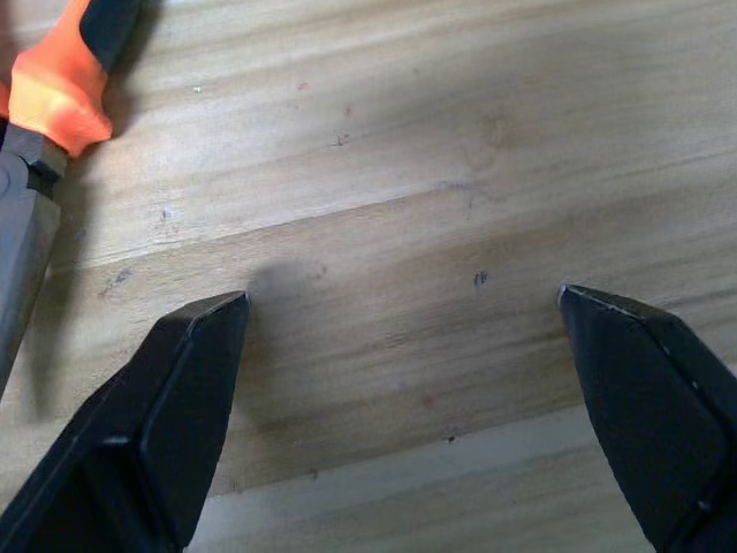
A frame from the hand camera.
1. Find the distance between the surface at (90, 115) and the camera. (Unit: inches) Roughly is fine.
4
2. Which is further off, the surface at (266, 153) or the surface at (707, 365)?
surface at (266, 153)
3. Depth ordering question: the surface at (169, 520) in front of the surface at (567, 290) relative to the camera? (yes/no)
Yes.
